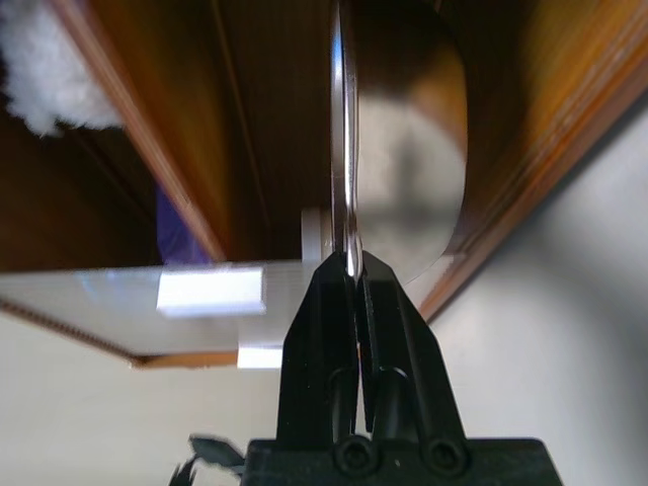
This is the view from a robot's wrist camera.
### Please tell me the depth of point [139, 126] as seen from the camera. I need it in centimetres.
It's about 15.5 centimetres away.

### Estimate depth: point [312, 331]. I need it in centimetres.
Around 8.1 centimetres.

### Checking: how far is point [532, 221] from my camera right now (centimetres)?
Point [532, 221] sits about 19.0 centimetres away.

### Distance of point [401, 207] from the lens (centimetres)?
Somewhere near 12.4 centimetres.

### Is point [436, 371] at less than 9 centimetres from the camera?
Yes

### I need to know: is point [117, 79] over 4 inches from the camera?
Yes

